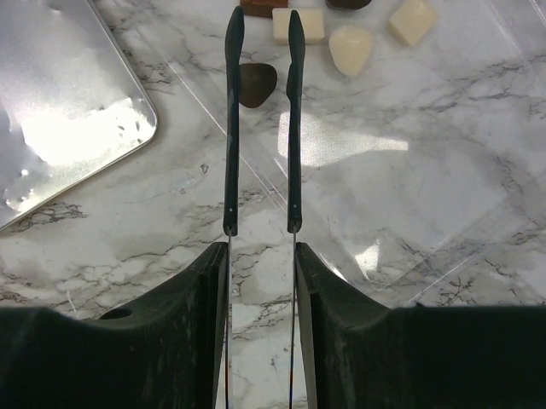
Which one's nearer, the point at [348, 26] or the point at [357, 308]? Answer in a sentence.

Looking at the point at [348, 26] and the point at [357, 308], what sits nearer the lens is the point at [357, 308].

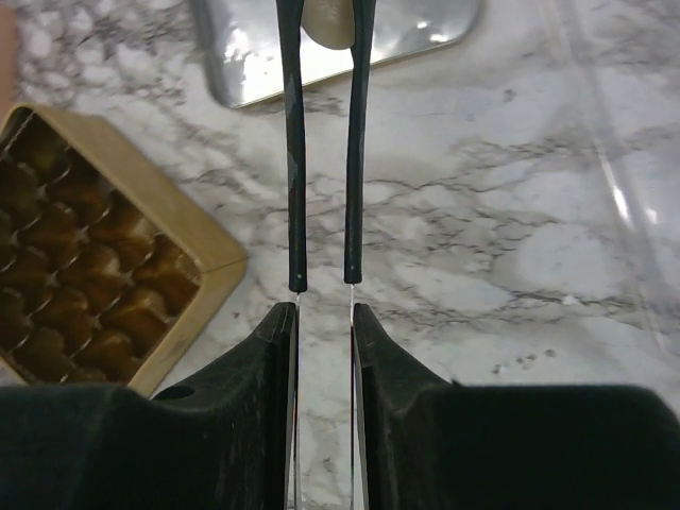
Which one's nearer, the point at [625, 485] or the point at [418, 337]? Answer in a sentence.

Looking at the point at [625, 485] and the point at [418, 337], what sits nearer the lens is the point at [625, 485].

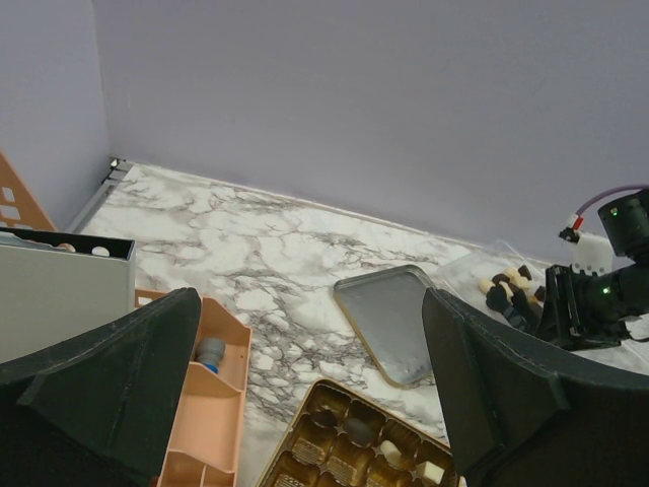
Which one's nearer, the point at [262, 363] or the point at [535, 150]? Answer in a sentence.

Looking at the point at [262, 363] and the point at [535, 150], what sits nearer the lens is the point at [262, 363].

